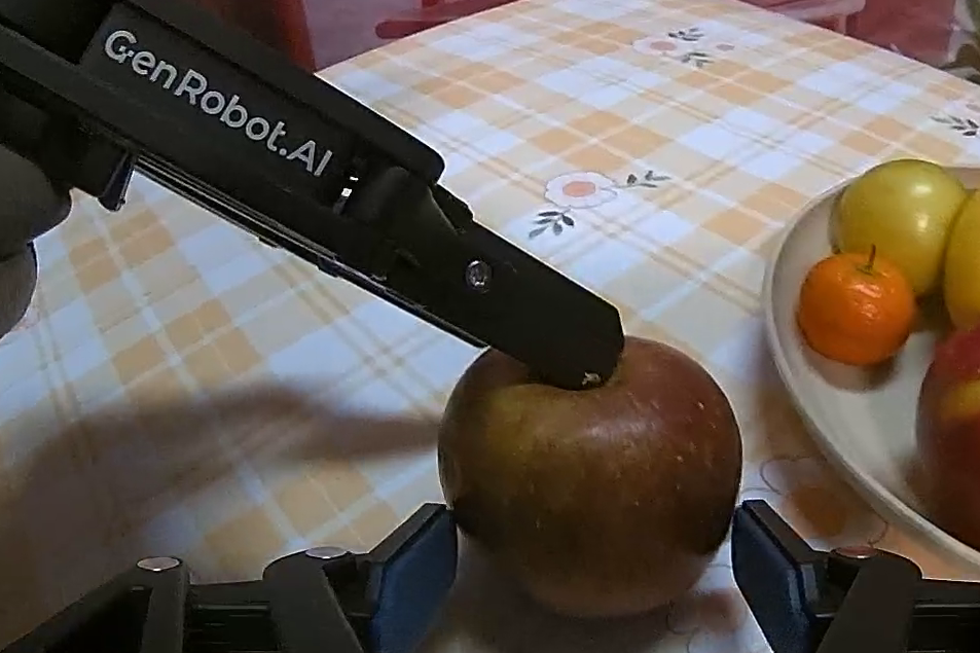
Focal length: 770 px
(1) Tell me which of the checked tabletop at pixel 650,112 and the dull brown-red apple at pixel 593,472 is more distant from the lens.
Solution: checked tabletop
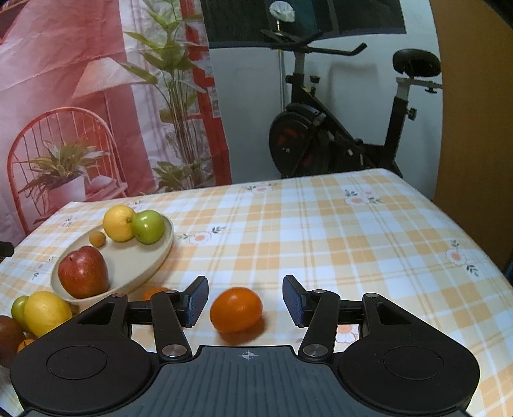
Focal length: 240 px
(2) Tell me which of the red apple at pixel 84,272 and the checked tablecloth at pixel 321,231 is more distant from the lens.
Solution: checked tablecloth
